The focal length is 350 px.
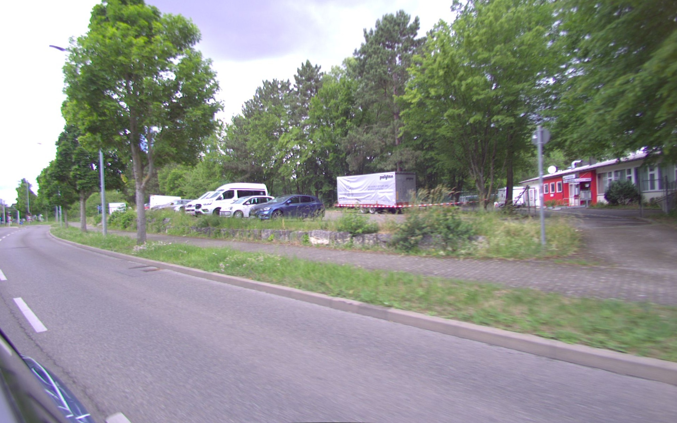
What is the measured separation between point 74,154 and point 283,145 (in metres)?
17.4

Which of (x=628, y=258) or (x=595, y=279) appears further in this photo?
(x=628, y=258)

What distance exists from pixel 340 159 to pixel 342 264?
28.4 meters

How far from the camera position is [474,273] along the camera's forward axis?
266 inches

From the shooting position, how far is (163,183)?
70861 mm

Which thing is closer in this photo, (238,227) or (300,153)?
(238,227)

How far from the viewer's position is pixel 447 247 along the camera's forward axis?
8.84 m

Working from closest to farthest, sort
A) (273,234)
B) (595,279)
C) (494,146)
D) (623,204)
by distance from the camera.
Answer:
(595,279) < (273,234) < (494,146) < (623,204)

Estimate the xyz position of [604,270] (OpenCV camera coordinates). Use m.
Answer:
(4.94, 1.06, 6.41)

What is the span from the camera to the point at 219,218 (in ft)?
61.1

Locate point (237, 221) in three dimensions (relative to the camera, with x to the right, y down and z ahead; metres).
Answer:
(-4.76, 0.53, 17.40)

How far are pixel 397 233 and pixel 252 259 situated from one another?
387 cm

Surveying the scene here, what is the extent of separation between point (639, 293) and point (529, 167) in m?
20.8

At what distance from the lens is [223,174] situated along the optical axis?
47202 mm

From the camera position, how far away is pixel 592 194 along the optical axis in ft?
124

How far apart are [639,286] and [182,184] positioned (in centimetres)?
6571

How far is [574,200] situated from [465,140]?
29080 millimetres

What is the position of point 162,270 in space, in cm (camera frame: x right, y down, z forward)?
(-484, 167, 999)

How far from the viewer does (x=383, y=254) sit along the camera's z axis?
31.7ft

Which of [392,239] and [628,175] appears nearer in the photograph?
[392,239]

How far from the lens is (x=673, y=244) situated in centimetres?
852

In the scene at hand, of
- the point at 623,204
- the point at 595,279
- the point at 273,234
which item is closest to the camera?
the point at 595,279

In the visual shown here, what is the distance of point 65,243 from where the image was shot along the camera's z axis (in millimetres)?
22040
